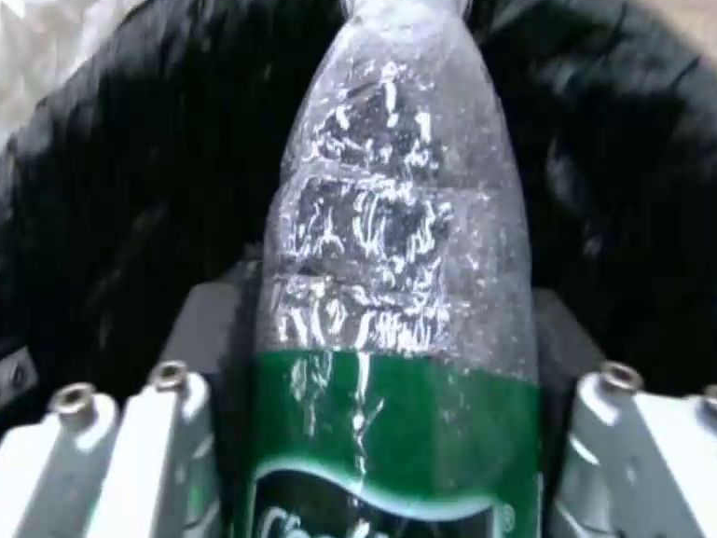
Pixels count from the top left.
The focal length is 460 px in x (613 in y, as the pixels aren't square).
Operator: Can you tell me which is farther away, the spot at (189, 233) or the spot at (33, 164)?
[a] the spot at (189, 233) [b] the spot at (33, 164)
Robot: a
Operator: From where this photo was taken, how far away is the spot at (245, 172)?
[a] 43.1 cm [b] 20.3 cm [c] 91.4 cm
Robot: b
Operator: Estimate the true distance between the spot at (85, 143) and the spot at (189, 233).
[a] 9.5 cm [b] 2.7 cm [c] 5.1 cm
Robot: c
